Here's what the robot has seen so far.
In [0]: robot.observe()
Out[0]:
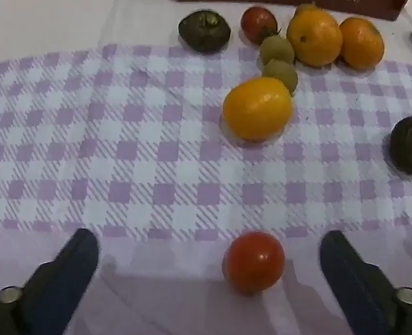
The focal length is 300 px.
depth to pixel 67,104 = 18.7 cm
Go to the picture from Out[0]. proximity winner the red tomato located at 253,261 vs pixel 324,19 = the red tomato located at 253,261
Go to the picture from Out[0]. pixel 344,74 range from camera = 19.7 cm
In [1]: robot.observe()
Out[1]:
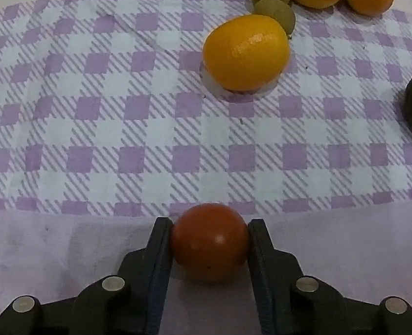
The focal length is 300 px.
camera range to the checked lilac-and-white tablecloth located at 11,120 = 13.5 cm
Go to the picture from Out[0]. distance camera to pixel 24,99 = 18.9 cm
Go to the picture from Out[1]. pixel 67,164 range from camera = 13.1 cm
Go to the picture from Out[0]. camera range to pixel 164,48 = 20.4 cm
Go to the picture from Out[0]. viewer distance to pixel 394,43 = 21.3 cm
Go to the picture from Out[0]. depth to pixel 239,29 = 21.2 cm
